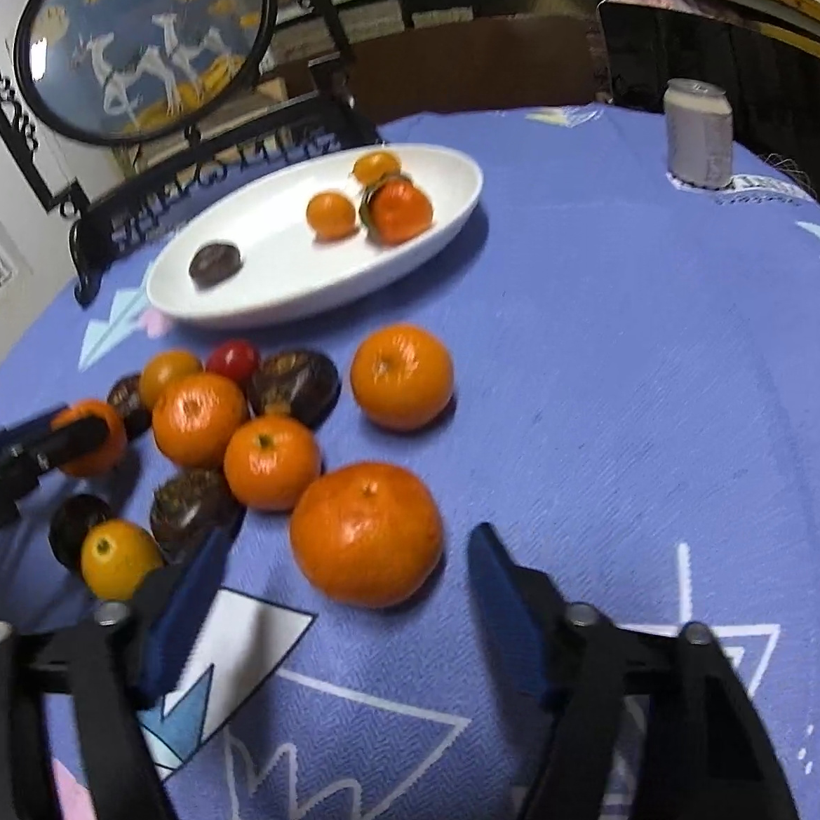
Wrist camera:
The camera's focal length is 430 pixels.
With the red tomato at column 234, row 361 as the reference, the tangerine at column 367, row 526 lies to the right in the picture.
The vertical direction in the picture that takes the white plate at column 293, row 276 to the tangerine at column 367, row 526 is down.
The tangerine at column 367, row 526 is the target; the vertical direction the red tomato at column 234, row 361 needs to travel in the image is down.
With the red tomato at column 234, row 361 as reference, camera depth of the tangerine at column 367, row 526: closer.
